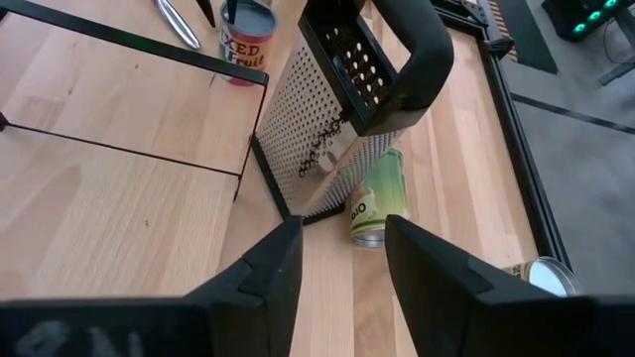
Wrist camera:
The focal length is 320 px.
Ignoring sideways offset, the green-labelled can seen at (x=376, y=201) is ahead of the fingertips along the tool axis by 21.0cm.
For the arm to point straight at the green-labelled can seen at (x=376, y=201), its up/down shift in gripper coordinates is 8.5cm down.
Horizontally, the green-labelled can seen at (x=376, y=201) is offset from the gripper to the right.
